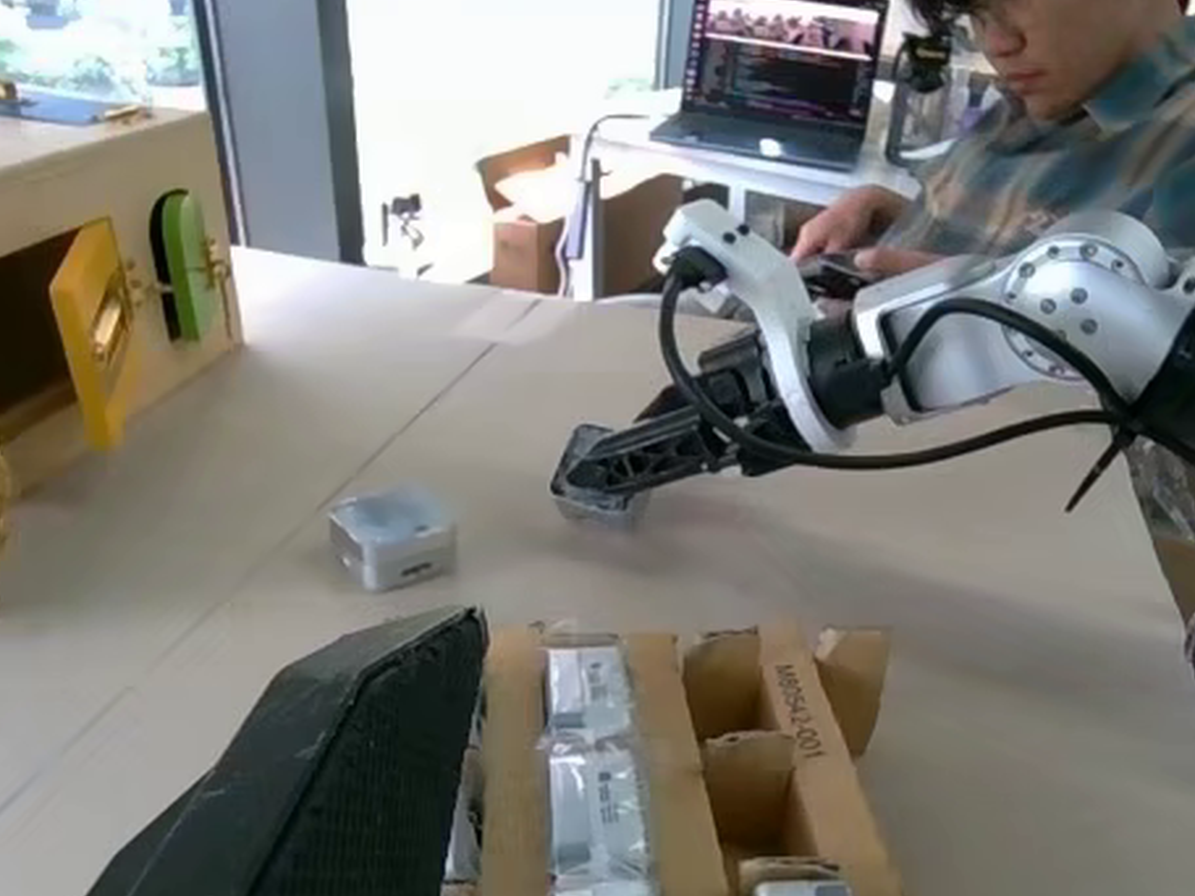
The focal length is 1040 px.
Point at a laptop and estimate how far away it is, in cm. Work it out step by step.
Pixel: (782, 56)
Edge pixels: (690, 56), (873, 87)
Size in the image = sqrt((873 - 690)^2 + (87 - 56)^2) = 186 px
Physical size ≈ 26.8 cm
Depth = focal length * physical size / size in the image = 1040 * 26.8 / 186 = 149.8 cm
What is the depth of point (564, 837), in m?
0.246
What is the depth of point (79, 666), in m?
0.347
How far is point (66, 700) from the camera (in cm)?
33.3
